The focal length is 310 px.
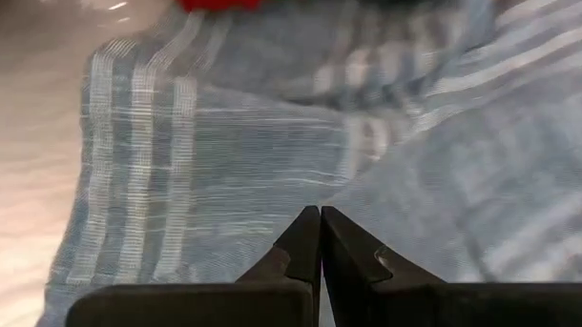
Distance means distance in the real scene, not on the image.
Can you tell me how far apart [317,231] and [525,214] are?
0.149 m

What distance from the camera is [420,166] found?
0.570ft

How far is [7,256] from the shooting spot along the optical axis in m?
0.131

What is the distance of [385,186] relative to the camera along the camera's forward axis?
16.8 cm

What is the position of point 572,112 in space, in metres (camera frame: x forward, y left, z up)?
(0.197, -0.181, 0.032)

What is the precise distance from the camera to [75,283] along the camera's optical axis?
130 millimetres

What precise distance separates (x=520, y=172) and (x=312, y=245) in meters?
0.167

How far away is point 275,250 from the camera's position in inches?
2.85

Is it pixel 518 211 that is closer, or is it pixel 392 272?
pixel 392 272

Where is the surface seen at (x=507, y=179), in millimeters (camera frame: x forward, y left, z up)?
(176, -124, -9)

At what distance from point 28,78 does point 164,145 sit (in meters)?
0.088

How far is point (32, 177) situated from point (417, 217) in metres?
0.193

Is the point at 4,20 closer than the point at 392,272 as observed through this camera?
No

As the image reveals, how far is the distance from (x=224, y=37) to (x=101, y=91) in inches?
2.99

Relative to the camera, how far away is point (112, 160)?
0.150 meters

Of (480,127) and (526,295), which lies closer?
(526,295)

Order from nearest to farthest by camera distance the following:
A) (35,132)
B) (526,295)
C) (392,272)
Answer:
(526,295)
(392,272)
(35,132)

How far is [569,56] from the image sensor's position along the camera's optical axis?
21.4 centimetres

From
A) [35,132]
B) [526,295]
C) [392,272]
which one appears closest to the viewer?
[526,295]

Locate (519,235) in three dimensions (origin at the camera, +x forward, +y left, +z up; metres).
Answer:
(0.163, -0.122, -0.039)

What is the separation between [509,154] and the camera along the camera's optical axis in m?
0.182

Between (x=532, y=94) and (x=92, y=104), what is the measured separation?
26.3cm

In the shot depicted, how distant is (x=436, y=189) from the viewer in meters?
0.170
